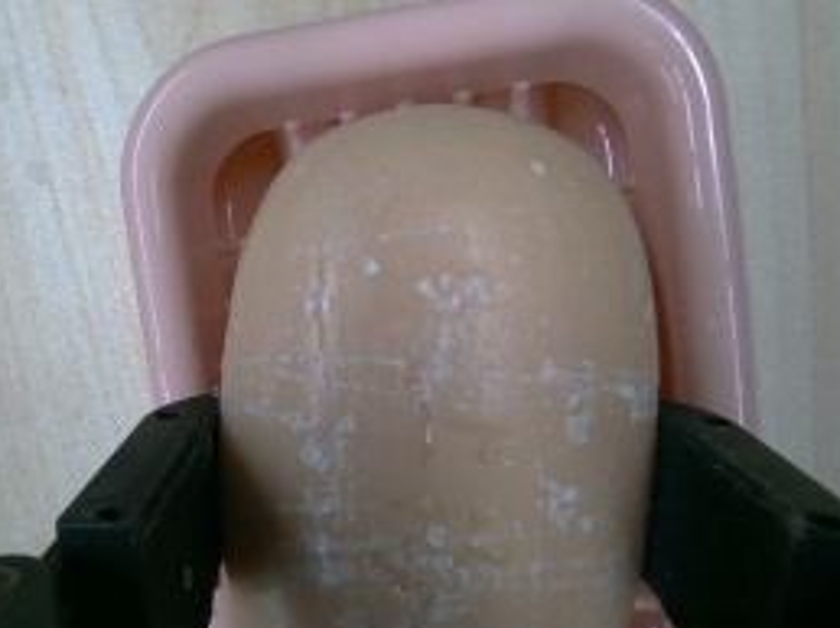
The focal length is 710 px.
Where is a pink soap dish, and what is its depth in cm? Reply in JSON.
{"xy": [594, 66], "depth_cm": 9.4}
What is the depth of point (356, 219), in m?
0.076
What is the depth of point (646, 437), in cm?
8.4
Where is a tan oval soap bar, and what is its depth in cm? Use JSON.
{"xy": [441, 359], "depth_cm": 7.5}
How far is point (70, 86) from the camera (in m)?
0.129
